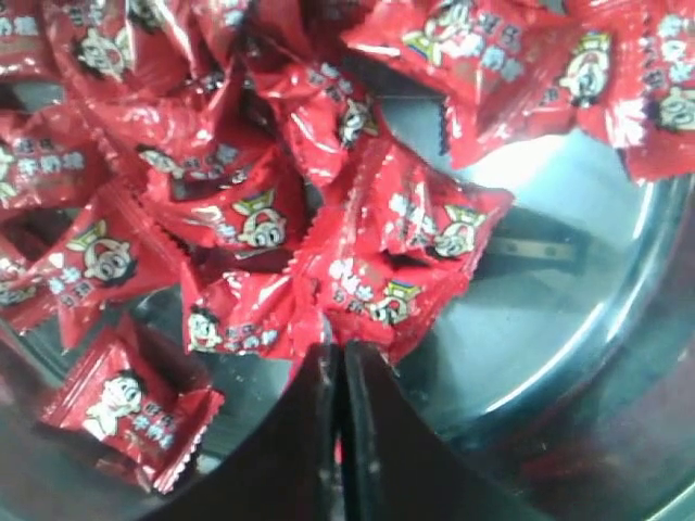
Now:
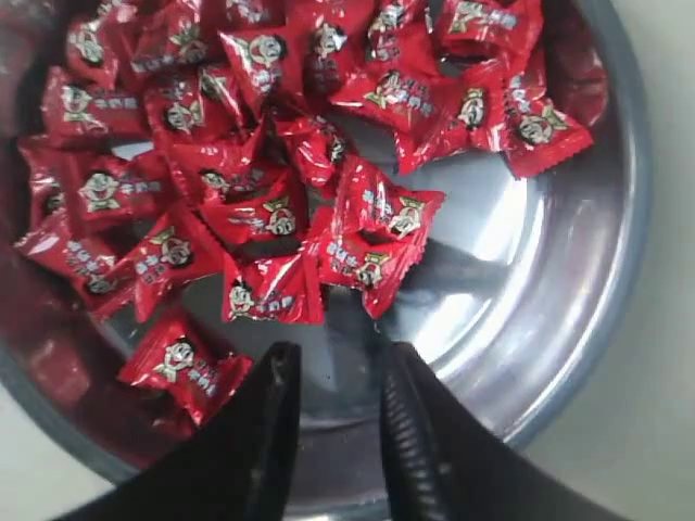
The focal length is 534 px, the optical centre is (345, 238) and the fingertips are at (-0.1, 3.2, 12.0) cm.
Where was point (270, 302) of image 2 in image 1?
[244, 338]
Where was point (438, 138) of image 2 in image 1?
[522, 118]
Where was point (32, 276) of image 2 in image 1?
out of view
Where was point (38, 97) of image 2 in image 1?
out of view
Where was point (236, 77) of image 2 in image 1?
out of view
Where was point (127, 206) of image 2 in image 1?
[30, 192]
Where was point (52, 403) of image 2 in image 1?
out of view
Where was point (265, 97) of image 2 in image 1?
[234, 31]
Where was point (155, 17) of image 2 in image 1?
out of view
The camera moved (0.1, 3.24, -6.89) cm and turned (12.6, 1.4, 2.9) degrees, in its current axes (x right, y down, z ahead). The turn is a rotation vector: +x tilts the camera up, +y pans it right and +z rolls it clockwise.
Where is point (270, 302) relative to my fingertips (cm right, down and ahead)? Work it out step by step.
Match in image 1: (244, 338)
Lens distortion: small
Corrected for the turn = (244, 338) rotated by (-12.6, -1.4, -2.9) degrees = (231, 474)
Disparity in y = 474 - 302 = 172 px
Pixels from centre = 474 - 238 = 236 px
Depth = (focal length · move down - pixels from centre · move ahead) / disparity = (534 · 3.24 - 236 · (-6.89)) / 172 = (1730.16 - (-1626.04)) / 172 = 3356.2 / 172 = 19.5 cm
Right of the camera = (x - centre x) · depth / focal length = (270 - 345) · 19.5 / 534 = -2.7 cm
Down from the camera = (y - centre y) · depth / focal length = (302 - 238) · 19.5 / 534 = 2.3 cm
Offset = (right, down, depth) - fingertips = (-2.7, 2.3, 19.5) - (-0.1, 3.2, 12.0) = (-2.6, -0.9, 7.5) cm
Between the fingers? no
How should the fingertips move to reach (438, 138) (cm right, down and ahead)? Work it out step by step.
Match in image 1: (522, 118)
Lens distortion: small
Corrected for the turn = (522, 118) rotated by (-12.6, -1.4, -2.9) degrees = (500, 230)
Disparity in y = 230 - 138 = 92 px
Pixels from centre = 230 - 238 = -8 px
Depth = (focal length · move down - pixels from centre · move ahead) / disparity = (534 · 3.24 - (-8) · (-6.89)) / 92 = (1730.16 - 55.12) / 92 = 1675.04 / 92 = 18.2 cm
Right of the camera = (x - centre x) · depth / focal length = (438 - 345) · 18.2 / 534 = 3.2 cm
Down from the camera = (y - centre y) · depth / focal length = (138 - 238) · 18.2 / 534 = -3.4 cm
Offset = (right, down, depth) - fingertips = (3.2, -3.4, 18.2) - (-0.1, 3.2, 12.0) = (3.3, -6.6, 6.2) cm
Between the fingers? no
